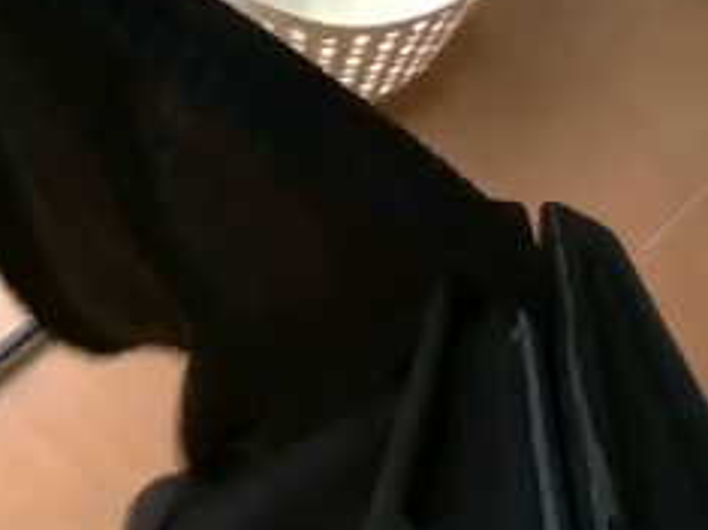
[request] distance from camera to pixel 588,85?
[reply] 4.6 ft, roughly.
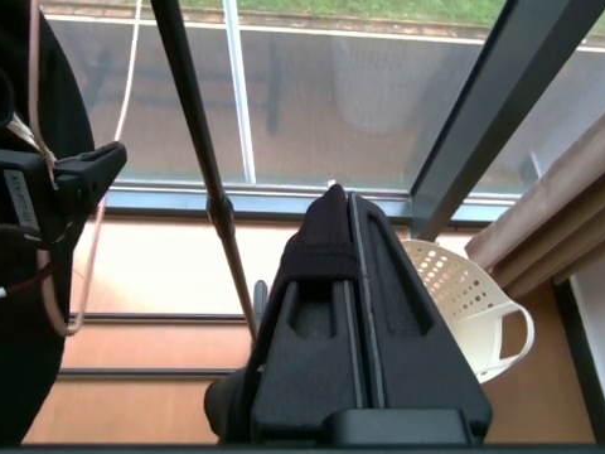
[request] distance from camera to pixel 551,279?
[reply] 4.5 ft, roughly.
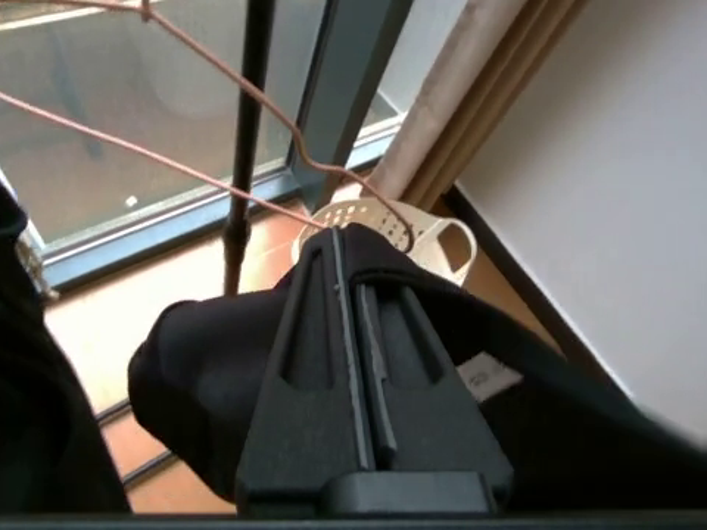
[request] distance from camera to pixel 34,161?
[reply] 3.2 ft, roughly.
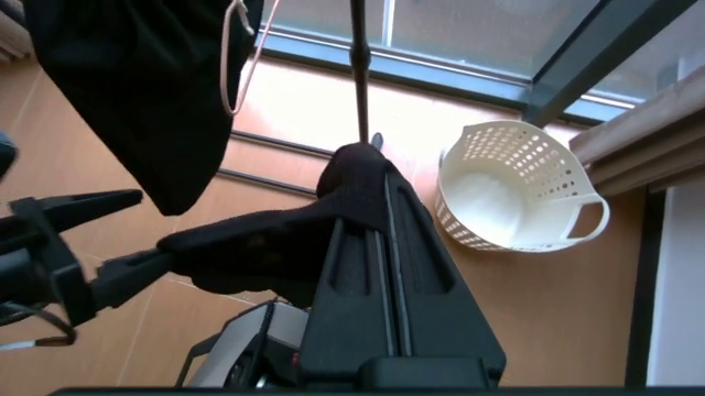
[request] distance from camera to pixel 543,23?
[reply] 3.4 ft, roughly.
